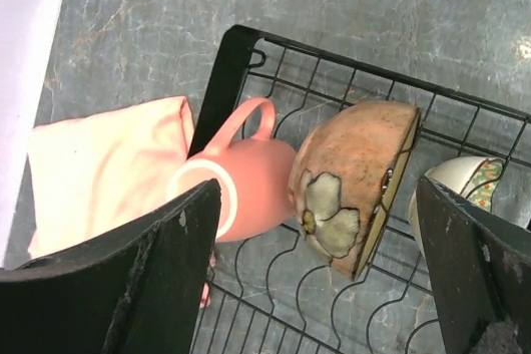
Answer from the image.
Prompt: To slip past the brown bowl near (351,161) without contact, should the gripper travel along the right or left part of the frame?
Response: left

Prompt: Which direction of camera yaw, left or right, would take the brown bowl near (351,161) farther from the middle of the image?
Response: left

